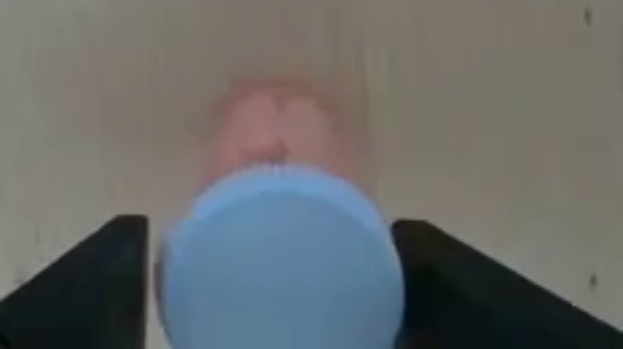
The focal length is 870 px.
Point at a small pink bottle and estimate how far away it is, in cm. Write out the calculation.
Location: (277, 277)
Opposite edges: (165, 245), (393, 245)
Size in the image = 393 - 165 = 228 px
Physical size ≈ 2.4 cm
Depth = focal length * physical size / size in the image = 870 * 2.4 / 228 = 9.2 cm
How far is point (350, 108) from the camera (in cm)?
14.8
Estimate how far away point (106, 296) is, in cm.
8.0
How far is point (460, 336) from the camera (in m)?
0.084
